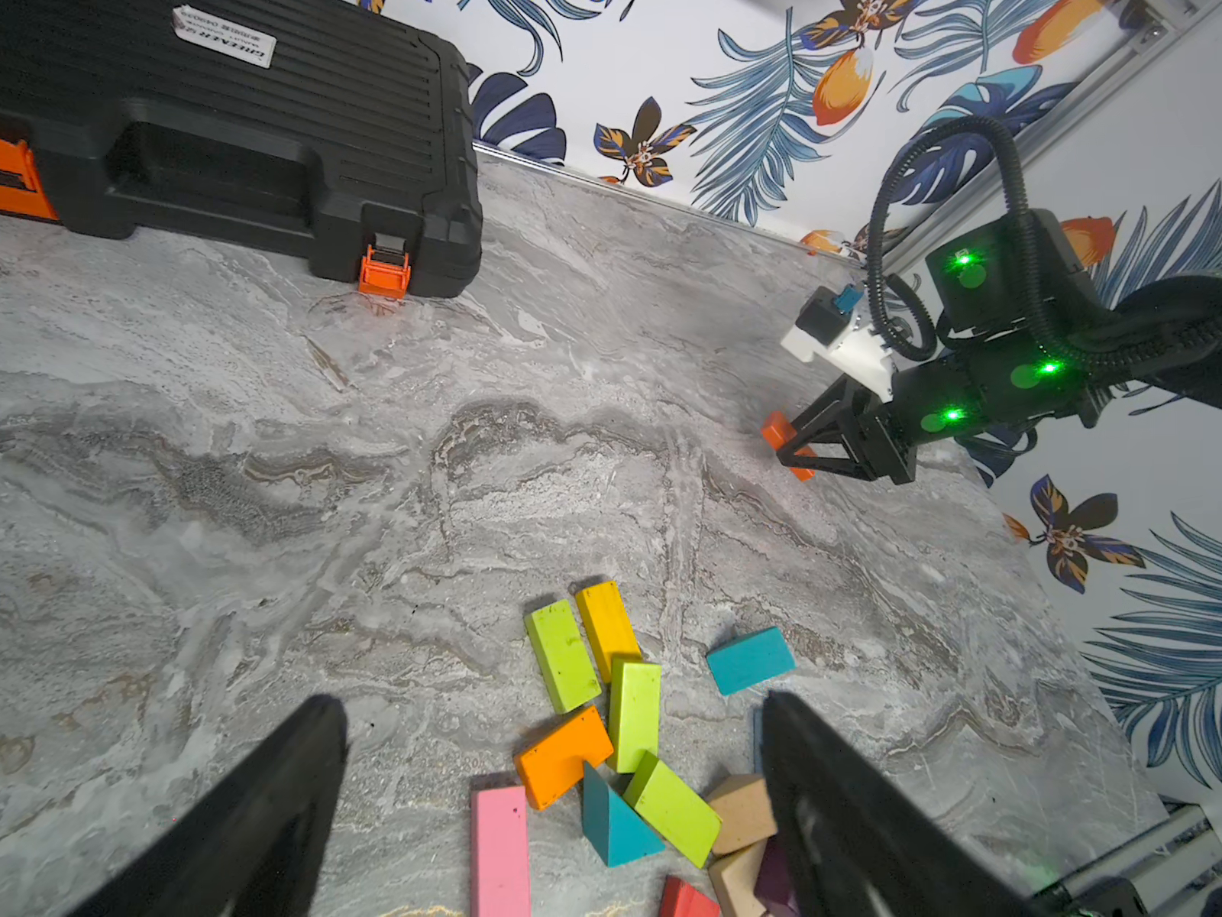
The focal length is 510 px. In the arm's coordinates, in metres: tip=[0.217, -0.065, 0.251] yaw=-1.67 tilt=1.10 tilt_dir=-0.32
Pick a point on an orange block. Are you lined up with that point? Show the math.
Orange block: at (549, 766)
Where the gripper would land if lowered vertically: (379, 770)
Offset right in the image ~ 0.096 m
Offset up in the image ~ 0.003 m
Image right, in the arm's axes = (cos(yaw), sin(yaw)) = (cos(-1.67), sin(-1.67)) = (-0.099, -0.995)
Image up, in the arm's axes = (-sin(yaw), cos(yaw)) = (0.995, -0.099)
Move = offset right * image right + offset up * image up = 0.096 * (-0.099, -0.995) + 0.003 * (0.995, -0.099) = (-0.007, -0.096) m
New position = tip + move = (0.217, -0.065) + (-0.007, -0.096) = (0.210, -0.161) m
Distance to move = sqrt((-0.007)**2 + (-0.096)**2) = 0.096 m
Lined up (within 0.02 m)? 0.096 >= 0.02, so no
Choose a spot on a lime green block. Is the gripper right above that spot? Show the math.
Lime green block: at (661, 797)
Where the gripper would land if lowered vertically: (379, 770)
Offset right in the image ~ 0.168 m
Offset up in the image ~ -0.012 m
Image right, in the arm's axes = (cos(yaw), sin(yaw)) = (cos(-1.67), sin(-1.67)) = (-0.099, -0.995)
Image up, in the arm's axes = (-sin(yaw), cos(yaw)) = (0.995, -0.099)
Move = offset right * image right + offset up * image up = 0.168 * (-0.099, -0.995) + (-0.012) * (0.995, -0.099) = (-0.029, -0.166) m
New position = tip + move = (0.217, -0.065) + (-0.029, -0.166) = (0.188, -0.231) m
Distance to move = sqrt((-0.029)**2 + (-0.166)**2) = 0.169 m
Lined up (within 0.02 m)? 0.169 >= 0.02, so no
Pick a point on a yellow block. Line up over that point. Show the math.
Yellow block: at (600, 603)
Where the gripper would land if lowered vertically: (379, 770)
Offset right in the image ~ 0.134 m
Offset up in the image ~ 0.098 m
Image right, in the arm's axes = (cos(yaw), sin(yaw)) = (cos(-1.67), sin(-1.67)) = (-0.099, -0.995)
Image up, in the arm's axes = (-sin(yaw), cos(yaw)) = (0.995, -0.099)
Move = offset right * image right + offset up * image up = 0.134 * (-0.099, -0.995) + 0.098 * (0.995, -0.099) = (0.084, -0.143) m
New position = tip + move = (0.217, -0.065) + (0.084, -0.143) = (0.301, -0.208) m
Distance to move = sqrt(0.084**2 + (-0.143)**2) = 0.166 m
Lined up already (within 0.02 m)? 0.166 >= 0.02, so no
